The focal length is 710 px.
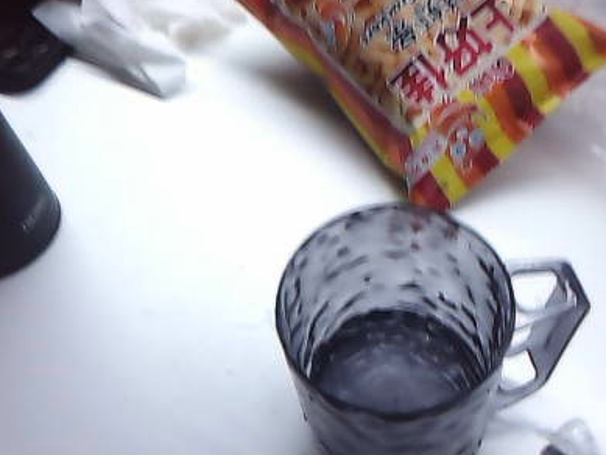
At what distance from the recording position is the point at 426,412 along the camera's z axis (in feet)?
0.677

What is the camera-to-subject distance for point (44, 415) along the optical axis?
32.3cm

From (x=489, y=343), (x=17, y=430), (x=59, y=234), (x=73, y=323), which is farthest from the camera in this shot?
(x=59, y=234)

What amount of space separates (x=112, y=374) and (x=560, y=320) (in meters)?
0.196

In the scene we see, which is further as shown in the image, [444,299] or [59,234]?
[59,234]

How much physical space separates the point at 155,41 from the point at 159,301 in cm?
17.4

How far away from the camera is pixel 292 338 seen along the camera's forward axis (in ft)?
0.822

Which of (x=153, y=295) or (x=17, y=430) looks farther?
(x=153, y=295)

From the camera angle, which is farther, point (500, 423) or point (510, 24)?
point (510, 24)

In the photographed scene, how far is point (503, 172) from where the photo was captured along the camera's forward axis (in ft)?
1.218

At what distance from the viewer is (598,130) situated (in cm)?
37.9

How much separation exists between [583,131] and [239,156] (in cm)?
19.1

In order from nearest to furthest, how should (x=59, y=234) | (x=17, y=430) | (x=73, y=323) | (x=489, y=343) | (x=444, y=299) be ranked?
(x=489, y=343) → (x=444, y=299) → (x=17, y=430) → (x=73, y=323) → (x=59, y=234)

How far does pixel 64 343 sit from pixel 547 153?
26.3 centimetres

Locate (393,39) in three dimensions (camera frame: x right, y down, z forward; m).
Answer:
(0.045, -0.094, 0.347)

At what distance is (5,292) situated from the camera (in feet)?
1.193

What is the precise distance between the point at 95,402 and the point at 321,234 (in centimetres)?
14.5

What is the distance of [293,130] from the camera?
0.407 metres

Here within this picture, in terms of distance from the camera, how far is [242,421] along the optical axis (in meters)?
0.310

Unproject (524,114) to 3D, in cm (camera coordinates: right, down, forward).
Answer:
(11.2, -5.7, 35.2)

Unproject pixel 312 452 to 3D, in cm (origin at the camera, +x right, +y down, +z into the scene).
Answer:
(0.4, 9.2, 29.9)

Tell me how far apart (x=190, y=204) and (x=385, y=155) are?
10.8cm

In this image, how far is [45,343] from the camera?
1.129 feet
